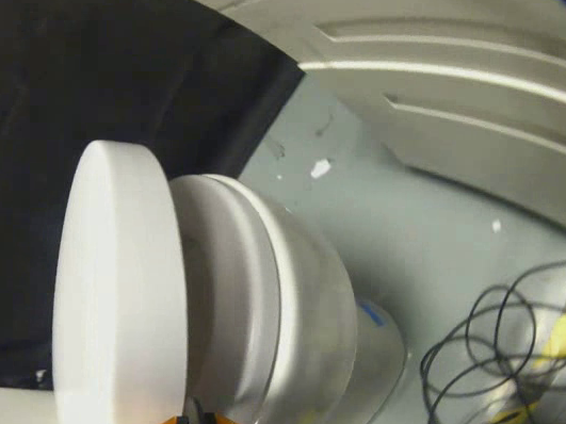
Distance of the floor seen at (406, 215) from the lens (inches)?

23.6 in

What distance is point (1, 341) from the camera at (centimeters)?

79.6 cm

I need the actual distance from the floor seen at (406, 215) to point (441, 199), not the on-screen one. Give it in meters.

0.075 m

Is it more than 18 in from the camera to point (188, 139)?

Yes

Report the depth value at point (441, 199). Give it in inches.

22.1 in

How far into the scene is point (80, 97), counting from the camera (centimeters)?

73.4 cm

